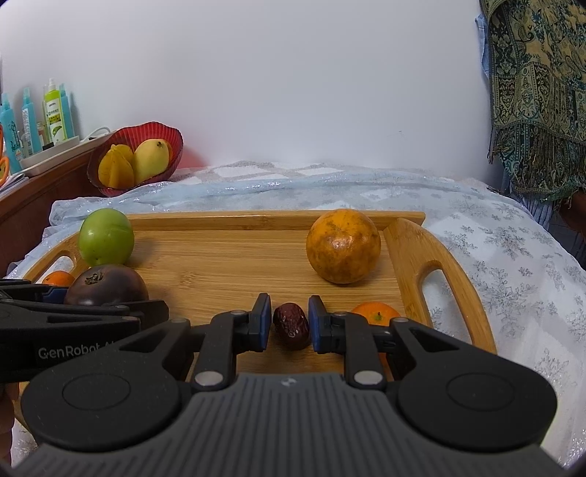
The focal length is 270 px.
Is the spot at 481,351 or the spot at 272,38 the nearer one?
the spot at 481,351
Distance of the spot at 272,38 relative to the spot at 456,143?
about 18.7 in
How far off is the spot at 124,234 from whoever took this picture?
about 8.5 in
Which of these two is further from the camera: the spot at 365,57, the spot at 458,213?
the spot at 365,57
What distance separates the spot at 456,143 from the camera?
about 20.8 in
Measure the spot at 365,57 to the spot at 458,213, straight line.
about 15.2 in
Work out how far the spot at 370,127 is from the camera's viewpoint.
about 21.7 in
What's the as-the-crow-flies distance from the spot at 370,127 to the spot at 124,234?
about 20.5 in
